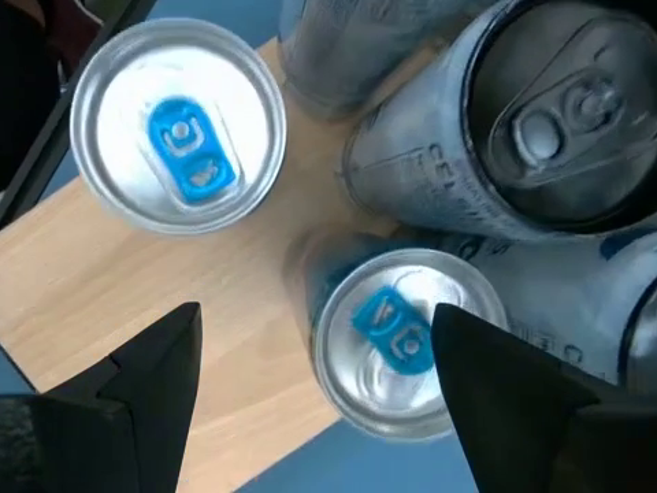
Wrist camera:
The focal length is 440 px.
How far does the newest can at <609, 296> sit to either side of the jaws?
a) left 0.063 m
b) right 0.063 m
b
